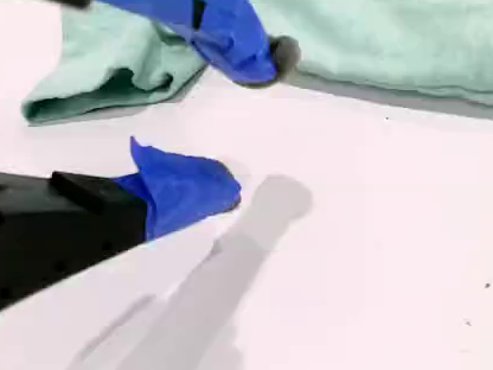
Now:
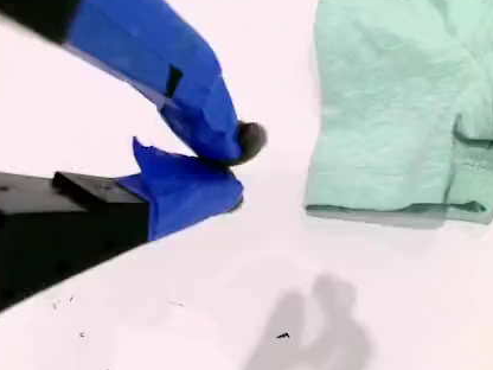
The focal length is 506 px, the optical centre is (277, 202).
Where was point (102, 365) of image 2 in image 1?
out of view
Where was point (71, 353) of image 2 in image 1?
out of view
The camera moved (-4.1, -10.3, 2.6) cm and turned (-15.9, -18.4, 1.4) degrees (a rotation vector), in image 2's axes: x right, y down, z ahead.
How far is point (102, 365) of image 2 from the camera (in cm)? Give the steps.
Match in image 1: out of view, so can't triangulate
Estimated depth ~ 24.4 cm
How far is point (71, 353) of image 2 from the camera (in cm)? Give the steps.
Match in image 1: out of view, so can't triangulate
Estimated depth ~ 26.1 cm
